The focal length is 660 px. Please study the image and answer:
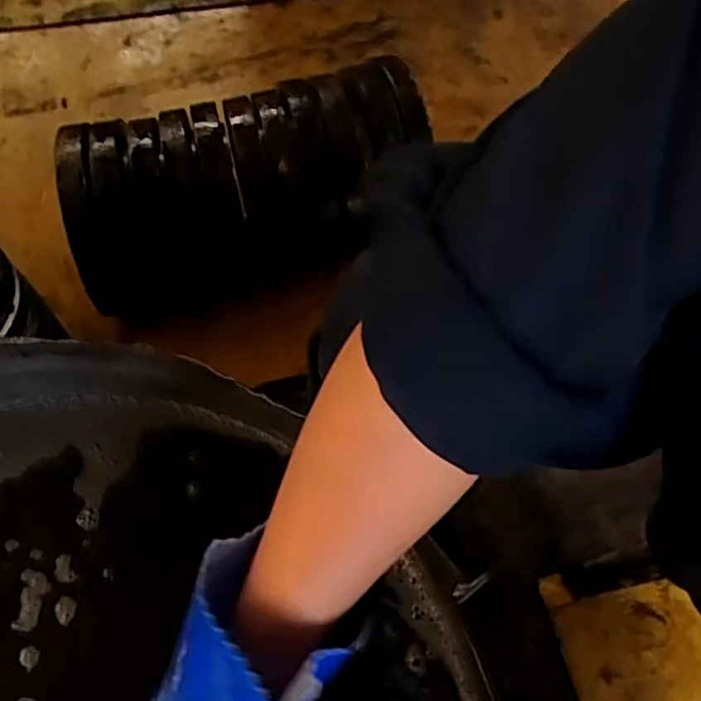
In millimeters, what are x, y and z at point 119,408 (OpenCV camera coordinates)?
(-172, 43, 494)

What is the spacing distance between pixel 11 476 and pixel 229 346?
0.40 meters

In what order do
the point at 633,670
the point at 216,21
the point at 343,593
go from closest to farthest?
the point at 343,593 < the point at 633,670 < the point at 216,21

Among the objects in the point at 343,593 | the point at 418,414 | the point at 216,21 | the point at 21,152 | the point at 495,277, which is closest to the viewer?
the point at 495,277

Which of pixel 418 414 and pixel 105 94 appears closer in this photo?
pixel 418 414

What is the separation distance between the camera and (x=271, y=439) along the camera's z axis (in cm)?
48.9

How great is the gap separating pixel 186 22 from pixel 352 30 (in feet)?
0.91

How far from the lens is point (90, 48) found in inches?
41.32

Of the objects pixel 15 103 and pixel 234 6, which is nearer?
pixel 15 103

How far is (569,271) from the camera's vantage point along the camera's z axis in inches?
7.80

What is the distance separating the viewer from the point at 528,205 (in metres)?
0.20

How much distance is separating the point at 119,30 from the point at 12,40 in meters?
0.16

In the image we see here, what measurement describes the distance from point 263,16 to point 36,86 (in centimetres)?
39.7

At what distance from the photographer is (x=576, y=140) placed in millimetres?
190

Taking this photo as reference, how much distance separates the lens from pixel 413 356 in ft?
0.76

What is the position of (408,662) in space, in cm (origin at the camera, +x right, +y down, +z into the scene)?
(3.8, 20.5, 43.5)

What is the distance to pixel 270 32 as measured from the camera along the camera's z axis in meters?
1.15

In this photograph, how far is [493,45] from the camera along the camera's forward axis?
121.7 centimetres

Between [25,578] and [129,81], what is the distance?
0.82m

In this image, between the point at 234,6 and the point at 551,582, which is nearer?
the point at 551,582

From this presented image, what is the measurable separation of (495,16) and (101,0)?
0.70m

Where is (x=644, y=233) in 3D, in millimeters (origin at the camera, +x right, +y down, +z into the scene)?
(80, -32, 180)

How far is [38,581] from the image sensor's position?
17.65 inches
